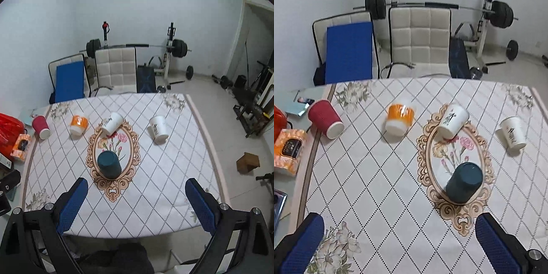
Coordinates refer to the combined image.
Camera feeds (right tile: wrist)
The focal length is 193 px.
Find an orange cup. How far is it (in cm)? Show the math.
Pixel: (399, 120)
Endpoints: (394, 136), (403, 104)
Size in pixels = sqrt((403 - 394)^2 + (136 - 104)^2) = 33 px
Actual size: about 8.9 cm
Depth = focal length * actual size / size in pixels = 193 * 8.9 / 33 = 52.1 cm
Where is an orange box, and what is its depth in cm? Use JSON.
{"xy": [286, 148], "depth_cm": 47.8}
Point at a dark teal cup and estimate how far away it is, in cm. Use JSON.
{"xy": [463, 183], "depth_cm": 36.0}
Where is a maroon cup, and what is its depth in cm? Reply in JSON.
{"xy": [325, 119], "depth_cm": 50.4}
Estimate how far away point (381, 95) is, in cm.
62.6
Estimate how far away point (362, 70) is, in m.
1.005
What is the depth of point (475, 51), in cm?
194.3
